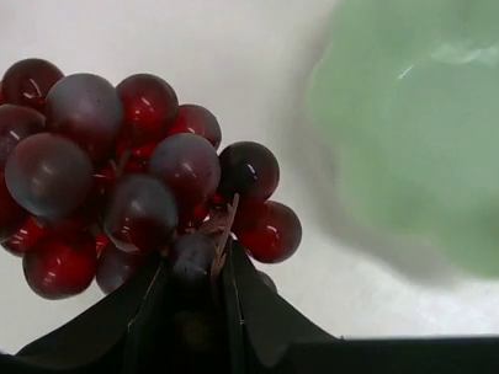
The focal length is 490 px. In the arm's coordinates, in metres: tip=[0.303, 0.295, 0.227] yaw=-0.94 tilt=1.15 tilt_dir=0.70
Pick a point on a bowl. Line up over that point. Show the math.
Bowl: at (462, 101)
Going straight down, the gripper lands at: (200, 254)
Gap right in the picture ≈ 0.157 m
Gap up in the picture ≈ 0.134 m
Picture right, in the arm's axes = (cos(yaw), sin(yaw)) = (cos(-0.94), sin(-0.94)) = (0.590, -0.808)
Picture up, in the arm's axes = (-sin(yaw), cos(yaw)) = (0.808, 0.590)
Move = gap right × picture right + gap up × picture up = 0.157 × (0.590, -0.808) + 0.134 × (0.808, 0.590) = (0.201, -0.048) m
Target = tip + move = (0.303, 0.295) + (0.201, -0.048) = (0.504, 0.247) m
Distance to move = √(0.201² + (-0.048)²) = 0.207 m
Lined up before moving (within 0.02 m)? 0.207 ≥ 0.02, so no
